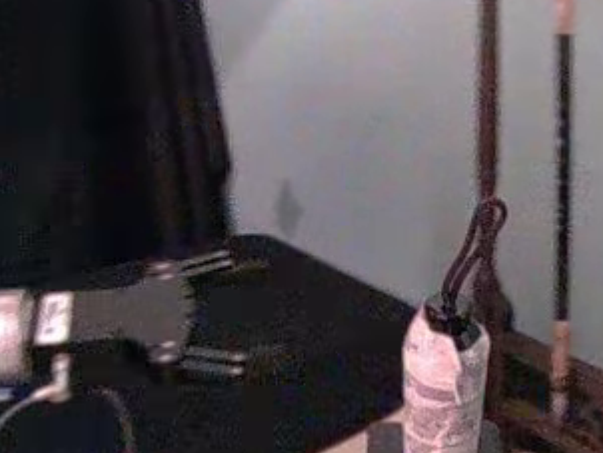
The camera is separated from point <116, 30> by 107 cm.
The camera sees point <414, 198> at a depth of 76 cm.
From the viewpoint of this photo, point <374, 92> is 77 cm away.
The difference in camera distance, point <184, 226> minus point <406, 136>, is 38 cm.
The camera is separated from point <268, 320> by 81 cm.
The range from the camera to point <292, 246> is 101 cm.
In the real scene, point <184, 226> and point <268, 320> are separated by 35 cm, point to point.
